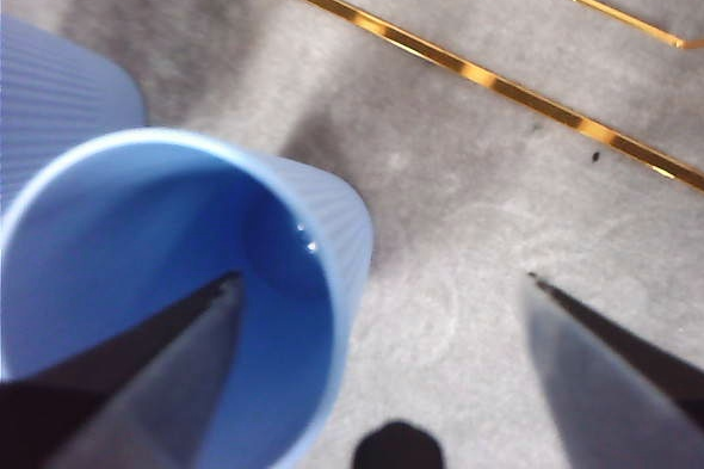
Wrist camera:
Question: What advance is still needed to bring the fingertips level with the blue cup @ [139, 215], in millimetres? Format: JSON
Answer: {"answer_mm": 21}

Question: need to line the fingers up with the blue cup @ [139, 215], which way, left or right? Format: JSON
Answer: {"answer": "left"}

